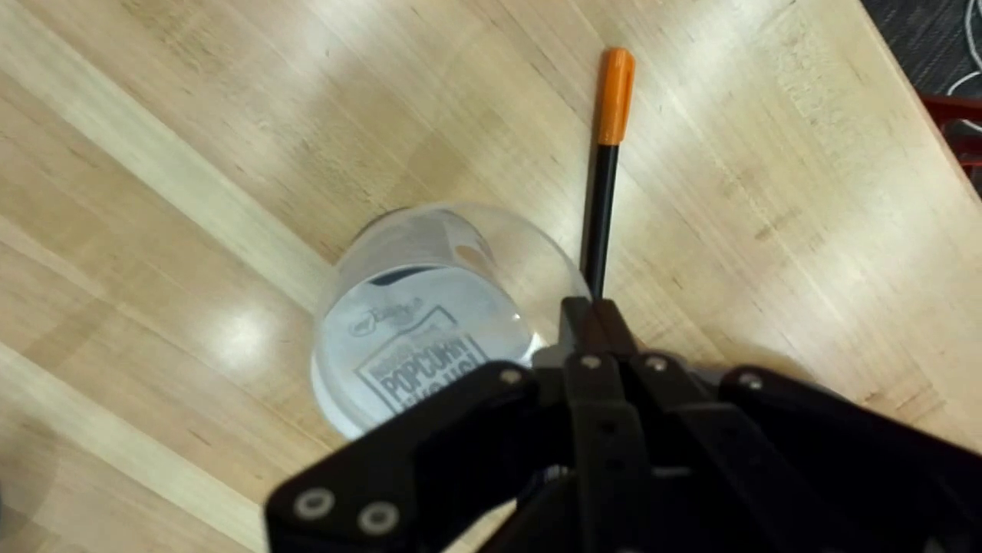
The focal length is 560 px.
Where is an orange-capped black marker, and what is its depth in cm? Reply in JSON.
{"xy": [618, 79], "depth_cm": 24.8}
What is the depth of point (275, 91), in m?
0.240
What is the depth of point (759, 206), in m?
0.286
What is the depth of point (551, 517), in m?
0.084
